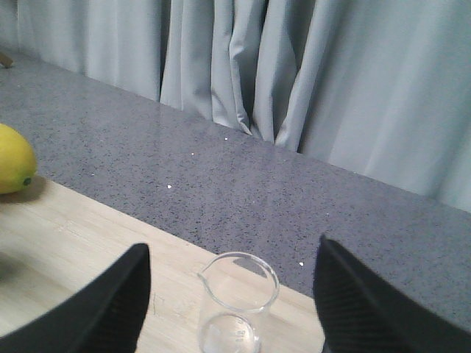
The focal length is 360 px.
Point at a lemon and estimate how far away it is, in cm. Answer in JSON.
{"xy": [17, 154], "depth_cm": 33.4}
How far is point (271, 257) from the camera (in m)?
0.37
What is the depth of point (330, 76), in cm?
56.6
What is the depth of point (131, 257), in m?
0.10
